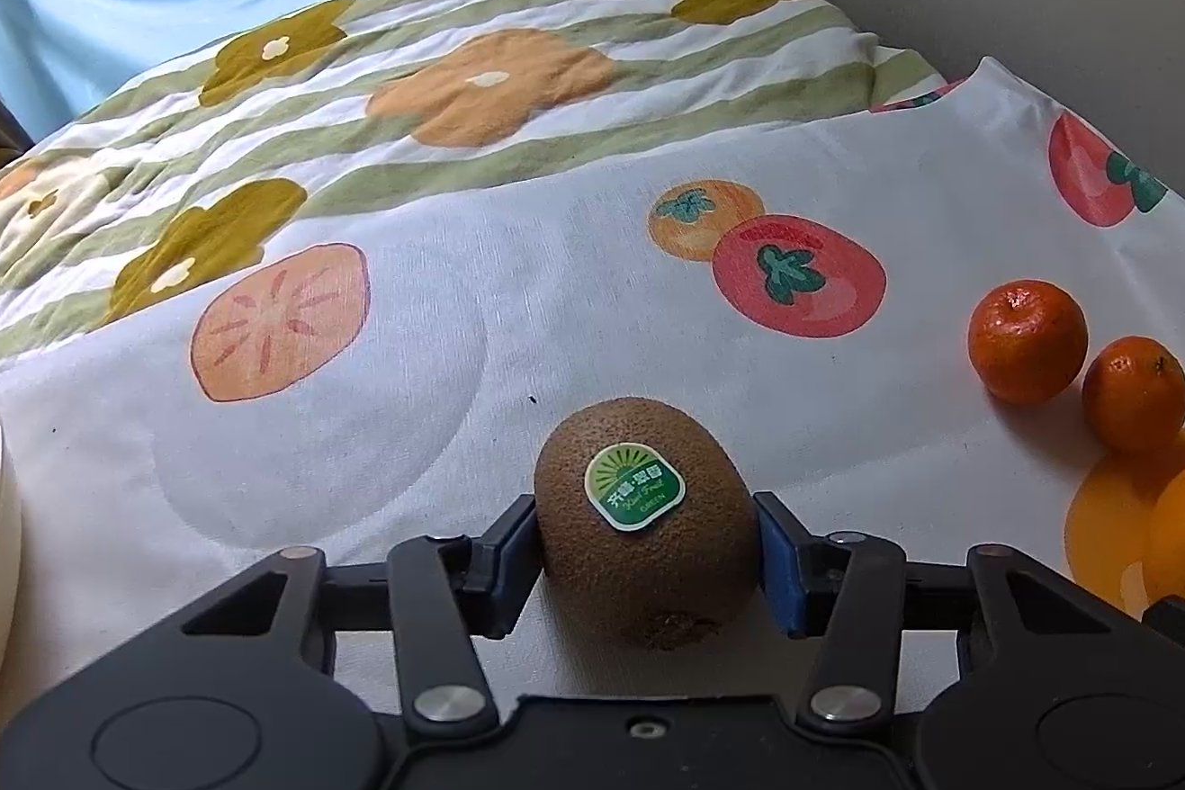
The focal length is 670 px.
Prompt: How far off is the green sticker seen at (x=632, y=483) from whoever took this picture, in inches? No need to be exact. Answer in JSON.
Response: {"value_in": 5}

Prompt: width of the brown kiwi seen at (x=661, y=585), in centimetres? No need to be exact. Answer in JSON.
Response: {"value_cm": 4}

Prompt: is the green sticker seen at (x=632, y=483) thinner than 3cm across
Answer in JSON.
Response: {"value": true}

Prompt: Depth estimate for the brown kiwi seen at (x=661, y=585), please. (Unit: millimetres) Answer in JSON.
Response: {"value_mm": 123}

